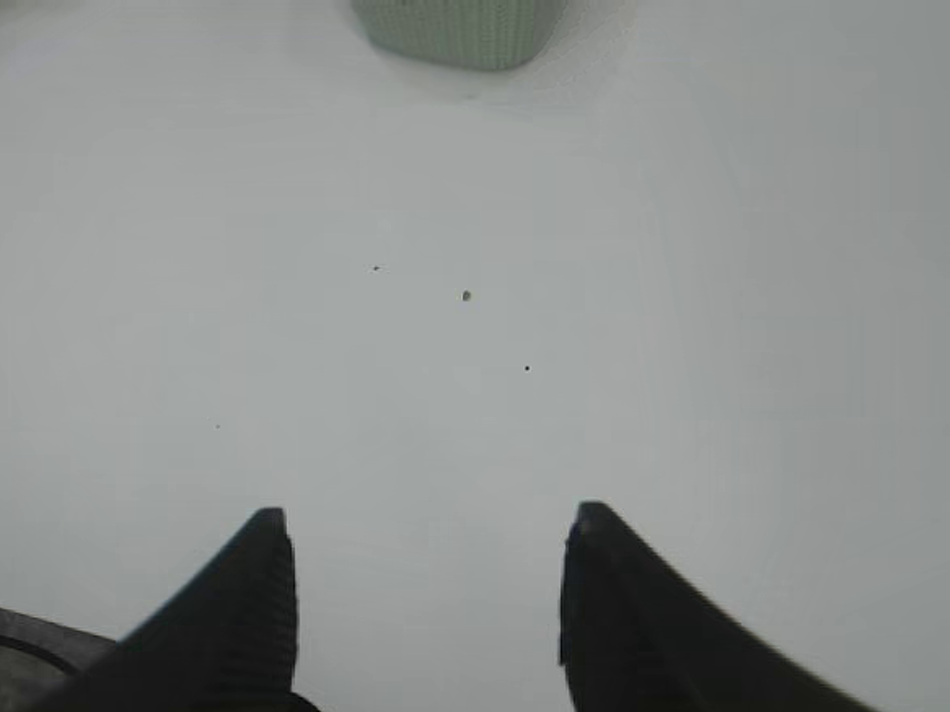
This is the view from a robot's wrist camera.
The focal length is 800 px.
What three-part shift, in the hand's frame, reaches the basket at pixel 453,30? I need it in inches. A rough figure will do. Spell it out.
one inch right / two inches up / seventeen inches forward
